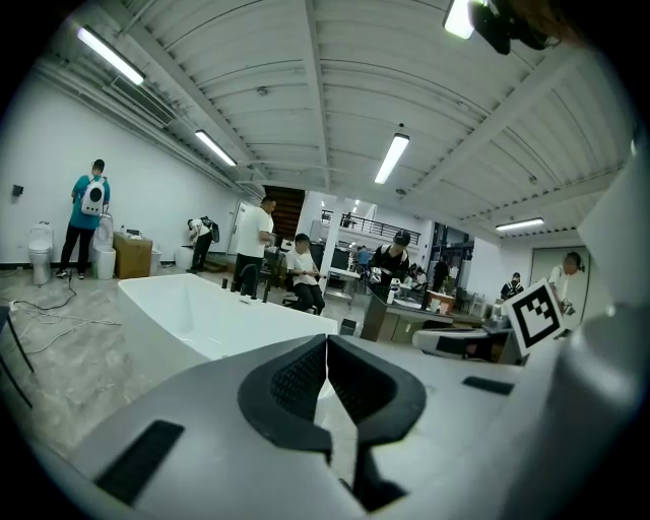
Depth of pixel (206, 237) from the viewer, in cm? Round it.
314 cm.
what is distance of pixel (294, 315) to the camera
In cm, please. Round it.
114 cm.
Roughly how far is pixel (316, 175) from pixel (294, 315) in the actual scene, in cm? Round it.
346 cm.
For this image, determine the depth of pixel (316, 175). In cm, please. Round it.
351 cm.
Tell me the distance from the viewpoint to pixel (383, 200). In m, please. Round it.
3.64 m.
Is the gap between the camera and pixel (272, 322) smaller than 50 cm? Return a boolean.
False
